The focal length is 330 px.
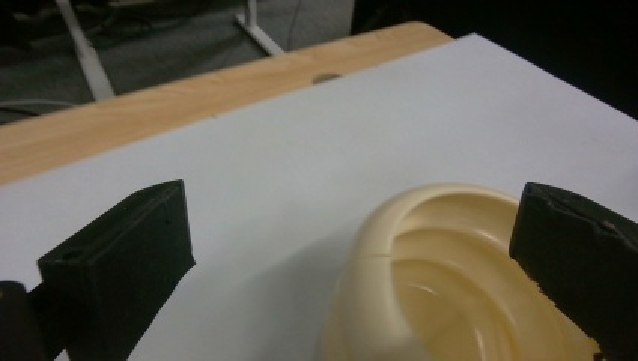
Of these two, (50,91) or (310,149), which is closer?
(310,149)

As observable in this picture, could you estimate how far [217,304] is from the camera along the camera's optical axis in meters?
0.19

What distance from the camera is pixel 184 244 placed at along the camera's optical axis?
83 mm

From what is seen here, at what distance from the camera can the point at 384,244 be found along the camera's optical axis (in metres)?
0.11

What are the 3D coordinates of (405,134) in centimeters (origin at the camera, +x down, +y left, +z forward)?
(-4.4, -8.1, 30.6)

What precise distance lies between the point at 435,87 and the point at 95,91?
1307mm

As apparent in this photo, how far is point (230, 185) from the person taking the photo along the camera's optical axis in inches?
9.61

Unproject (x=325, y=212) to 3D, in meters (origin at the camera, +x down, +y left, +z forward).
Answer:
(0.023, -0.005, 0.238)

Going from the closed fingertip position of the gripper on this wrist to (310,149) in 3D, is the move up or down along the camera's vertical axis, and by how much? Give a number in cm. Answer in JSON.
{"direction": "up", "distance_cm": 3.4}

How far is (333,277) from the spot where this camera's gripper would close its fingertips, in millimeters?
107

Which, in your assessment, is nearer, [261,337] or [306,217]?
[261,337]

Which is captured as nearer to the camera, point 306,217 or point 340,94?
point 306,217

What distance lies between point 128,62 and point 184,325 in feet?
5.06

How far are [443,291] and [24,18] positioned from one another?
2.07 metres

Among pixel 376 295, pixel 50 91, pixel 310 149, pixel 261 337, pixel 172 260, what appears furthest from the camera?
pixel 50 91

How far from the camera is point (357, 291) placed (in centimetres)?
10.8

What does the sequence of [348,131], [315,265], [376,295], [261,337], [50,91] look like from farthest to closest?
[50,91] → [348,131] → [315,265] → [261,337] → [376,295]

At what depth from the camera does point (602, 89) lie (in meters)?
0.63

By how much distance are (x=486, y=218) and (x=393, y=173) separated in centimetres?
13.4

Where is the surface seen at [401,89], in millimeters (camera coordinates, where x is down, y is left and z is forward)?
(-100, -89, 356)

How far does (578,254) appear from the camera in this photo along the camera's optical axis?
6.9cm

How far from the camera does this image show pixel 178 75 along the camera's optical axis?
1373mm

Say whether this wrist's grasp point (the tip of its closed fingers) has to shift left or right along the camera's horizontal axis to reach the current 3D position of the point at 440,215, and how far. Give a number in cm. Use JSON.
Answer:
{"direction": "right", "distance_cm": 4.1}

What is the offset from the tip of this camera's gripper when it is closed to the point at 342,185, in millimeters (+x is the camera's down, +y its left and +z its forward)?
(-4, -8, 143)

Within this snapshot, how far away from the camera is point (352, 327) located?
0.11 m

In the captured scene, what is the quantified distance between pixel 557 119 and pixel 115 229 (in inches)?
16.67
